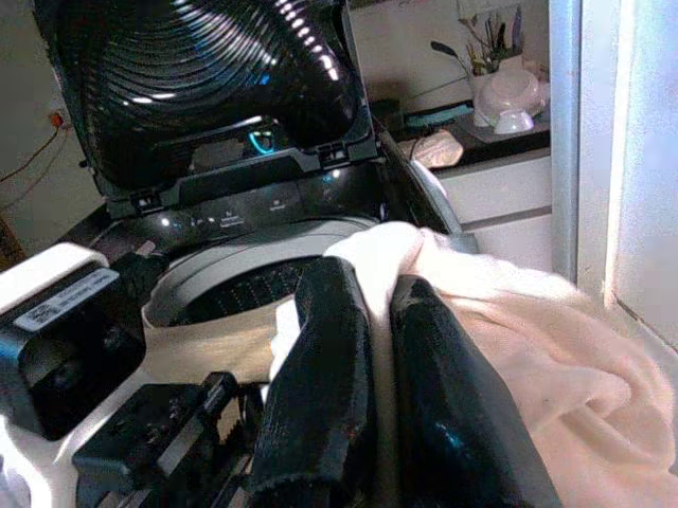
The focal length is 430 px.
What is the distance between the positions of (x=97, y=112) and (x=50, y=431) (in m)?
0.687

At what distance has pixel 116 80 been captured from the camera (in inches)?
25.54

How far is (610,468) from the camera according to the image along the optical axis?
88 mm

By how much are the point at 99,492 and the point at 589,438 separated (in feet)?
0.437

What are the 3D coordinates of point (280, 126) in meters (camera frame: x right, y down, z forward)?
(-0.094, -0.197, 0.684)

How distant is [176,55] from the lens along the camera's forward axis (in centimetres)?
62.5

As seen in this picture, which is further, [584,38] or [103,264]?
[584,38]

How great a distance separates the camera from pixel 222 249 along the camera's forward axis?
2.739 ft

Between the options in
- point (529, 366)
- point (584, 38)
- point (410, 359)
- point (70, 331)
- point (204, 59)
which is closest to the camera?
point (410, 359)

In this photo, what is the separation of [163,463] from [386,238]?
97mm

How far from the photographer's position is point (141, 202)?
81.7 centimetres

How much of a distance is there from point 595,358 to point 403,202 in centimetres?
36.8

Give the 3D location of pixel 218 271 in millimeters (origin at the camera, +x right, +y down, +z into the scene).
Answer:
(-242, 43, 859)

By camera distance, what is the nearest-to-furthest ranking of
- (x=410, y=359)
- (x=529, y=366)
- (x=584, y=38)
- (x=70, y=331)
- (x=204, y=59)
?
(x=410, y=359), (x=529, y=366), (x=70, y=331), (x=584, y=38), (x=204, y=59)

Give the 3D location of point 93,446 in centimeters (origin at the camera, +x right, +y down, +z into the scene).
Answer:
(-7.4, 5.9, 12.8)

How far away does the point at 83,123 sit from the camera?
69.8 centimetres

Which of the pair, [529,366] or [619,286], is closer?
[529,366]

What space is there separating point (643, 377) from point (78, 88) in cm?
79.4

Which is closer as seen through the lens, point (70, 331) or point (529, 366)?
point (529, 366)

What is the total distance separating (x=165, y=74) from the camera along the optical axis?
0.641m

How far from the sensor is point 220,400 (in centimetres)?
16.1

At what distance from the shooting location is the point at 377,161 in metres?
0.661
